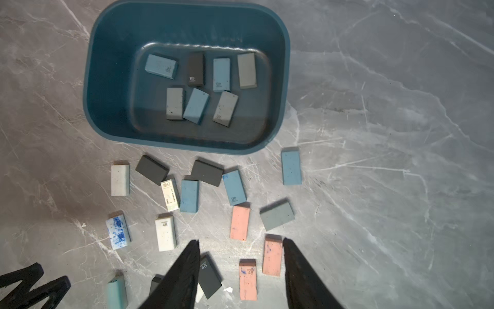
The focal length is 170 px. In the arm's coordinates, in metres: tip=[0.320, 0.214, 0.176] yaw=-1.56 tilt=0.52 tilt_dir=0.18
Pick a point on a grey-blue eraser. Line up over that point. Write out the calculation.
Grey-blue eraser: at (232, 180)
Where the gripper would land: (253, 193)
Error right in the picture ≈ -0.030 m
Error up in the picture ≈ 0.018 m
Picture right, in the arm's axes = (cos(yaw), sin(yaw)) = (cos(-1.56), sin(-1.56)) = (0.011, -1.000)
Picture up, in the arm's axes = (-sin(yaw), cos(yaw)) = (1.000, 0.011)
Move = error right × picture right + error up × picture up = -0.030 × (0.011, -1.000) + 0.018 × (1.000, 0.011) = (0.018, 0.030) m
Target = tip + move = (0.320, 0.214) + (0.018, 0.030) = (0.338, 0.244) m
Distance to move = √(0.018² + 0.030²) = 0.035 m
Lined up before the move (within 0.02 m)? 0.035 ≥ 0.02, so no
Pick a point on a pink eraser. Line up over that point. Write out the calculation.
Pink eraser: at (240, 211)
Where the gripper would land: (253, 193)
Error right in the picture ≈ -0.017 m
Error up in the picture ≈ -0.023 m
Picture right, in the arm's axes = (cos(yaw), sin(yaw)) = (cos(-1.56), sin(-1.56)) = (0.011, -1.000)
Picture up, in the arm's axes = (-sin(yaw), cos(yaw)) = (1.000, 0.011)
Move = error right × picture right + error up × picture up = -0.017 × (0.011, -1.000) + (-0.023) × (1.000, 0.011) = (-0.023, 0.017) m
Target = tip + move = (0.320, 0.214) + (-0.023, 0.017) = (0.297, 0.231) m
Distance to move = √((-0.023)² + 0.017²) = 0.029 m
Lined up before the move (within 0.02 m)? 0.029 ≥ 0.02, so no
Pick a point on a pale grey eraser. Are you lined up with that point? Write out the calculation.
Pale grey eraser: at (227, 103)
Where the gripper would land: (253, 193)
Error right in the picture ≈ -0.038 m
Error up in the picture ≈ 0.122 m
Picture right, in the arm's axes = (cos(yaw), sin(yaw)) = (cos(-1.56), sin(-1.56)) = (0.011, -1.000)
Picture up, in the arm's axes = (-sin(yaw), cos(yaw)) = (1.000, 0.011)
Move = error right × picture right + error up × picture up = -0.038 × (0.011, -1.000) + 0.122 × (1.000, 0.011) = (0.122, 0.039) m
Target = tip + move = (0.320, 0.214) + (0.122, 0.039) = (0.442, 0.253) m
Distance to move = √(0.122² + 0.039²) = 0.128 m
Lined up (within 0.02 m)? 0.128 ≥ 0.02, so no
